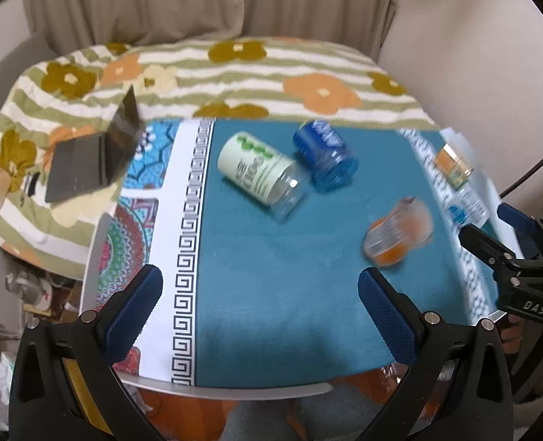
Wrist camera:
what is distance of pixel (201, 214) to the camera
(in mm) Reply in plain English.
Roughly 287 mm from the viewpoint.
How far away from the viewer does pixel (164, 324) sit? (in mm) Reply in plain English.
Maybe 220 mm.
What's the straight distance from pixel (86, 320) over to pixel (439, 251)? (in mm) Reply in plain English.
Looks like 404 mm.
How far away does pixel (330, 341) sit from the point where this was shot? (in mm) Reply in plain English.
That's 230 mm.
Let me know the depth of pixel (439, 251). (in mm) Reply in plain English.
That's 293 mm.
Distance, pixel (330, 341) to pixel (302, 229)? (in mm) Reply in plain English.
approx 142 mm
